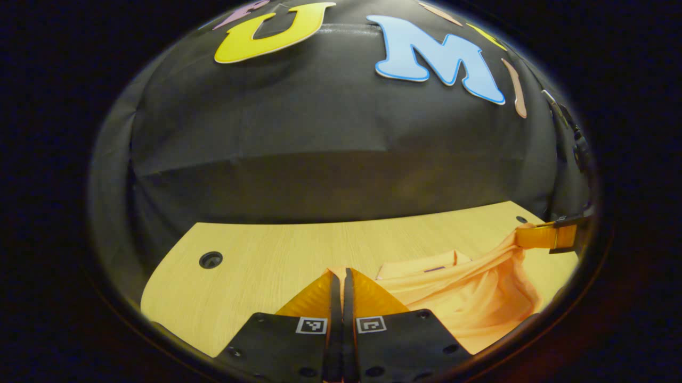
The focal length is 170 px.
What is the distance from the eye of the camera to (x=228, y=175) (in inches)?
12.57

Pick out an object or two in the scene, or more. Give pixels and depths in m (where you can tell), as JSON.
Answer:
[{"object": "shirt", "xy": [469, 298]}, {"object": "table", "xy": [266, 256], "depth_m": 0.263}]

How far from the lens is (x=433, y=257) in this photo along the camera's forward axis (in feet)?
0.81

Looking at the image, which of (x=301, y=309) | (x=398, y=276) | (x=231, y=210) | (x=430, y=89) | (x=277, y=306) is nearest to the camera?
(x=301, y=309)

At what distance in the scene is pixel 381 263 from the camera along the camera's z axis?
0.26m

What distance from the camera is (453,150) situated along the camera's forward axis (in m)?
0.33

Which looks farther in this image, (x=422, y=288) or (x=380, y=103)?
(x=380, y=103)

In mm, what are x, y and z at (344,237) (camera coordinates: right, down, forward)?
(6, 92, 324)

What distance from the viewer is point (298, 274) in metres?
0.23

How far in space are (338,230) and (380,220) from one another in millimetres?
103

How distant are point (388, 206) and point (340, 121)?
233 millimetres

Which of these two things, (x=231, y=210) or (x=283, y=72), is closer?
(x=283, y=72)

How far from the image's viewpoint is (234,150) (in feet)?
0.98

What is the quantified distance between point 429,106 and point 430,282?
14.94 inches

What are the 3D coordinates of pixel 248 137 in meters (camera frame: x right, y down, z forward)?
(-0.191, -0.136, 0.292)

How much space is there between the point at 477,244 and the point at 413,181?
223 millimetres

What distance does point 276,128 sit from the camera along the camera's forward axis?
0.29m

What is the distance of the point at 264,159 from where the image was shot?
1.029ft
